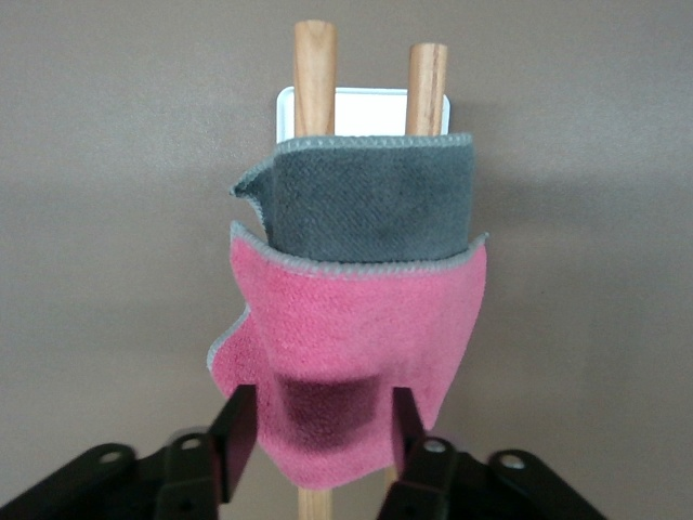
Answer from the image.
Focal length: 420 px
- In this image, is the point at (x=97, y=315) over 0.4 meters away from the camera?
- No.
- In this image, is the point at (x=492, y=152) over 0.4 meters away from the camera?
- No.
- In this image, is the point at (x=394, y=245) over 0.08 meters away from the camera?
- Yes.
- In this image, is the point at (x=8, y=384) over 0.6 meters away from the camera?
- No.
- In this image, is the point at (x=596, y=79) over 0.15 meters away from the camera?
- Yes.
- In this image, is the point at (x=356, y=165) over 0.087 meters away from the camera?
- Yes.
